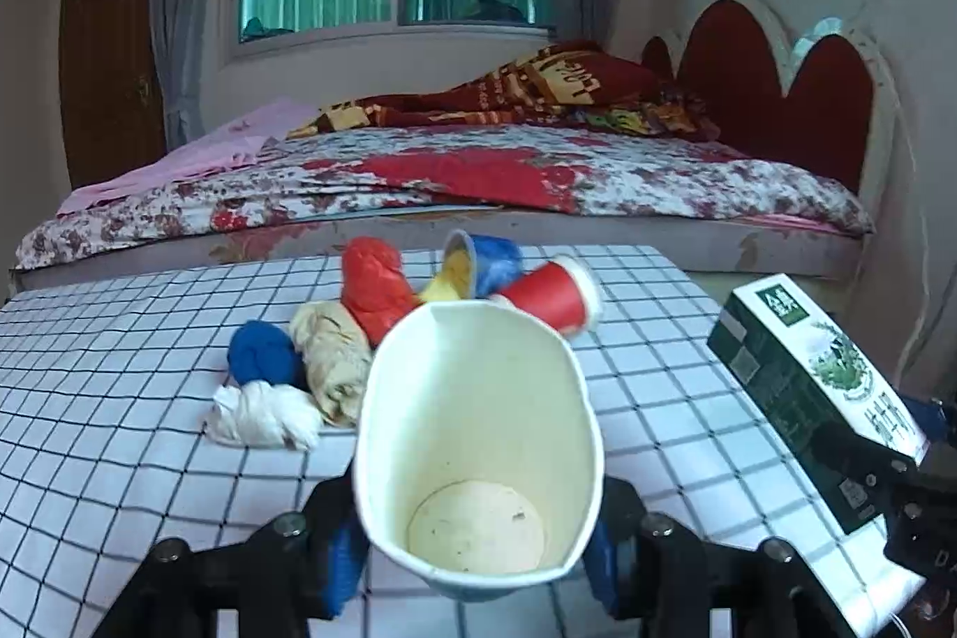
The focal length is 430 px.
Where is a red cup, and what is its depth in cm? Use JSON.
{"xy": [551, 296], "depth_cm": 32.3}
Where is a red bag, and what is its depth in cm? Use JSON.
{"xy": [377, 285], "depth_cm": 31.8}
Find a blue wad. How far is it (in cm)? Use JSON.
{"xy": [265, 355], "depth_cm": 28.0}
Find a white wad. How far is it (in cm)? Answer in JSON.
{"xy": [265, 418], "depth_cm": 24.2}
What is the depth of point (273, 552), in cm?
6.5
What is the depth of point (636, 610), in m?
0.062
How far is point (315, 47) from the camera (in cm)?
156.2
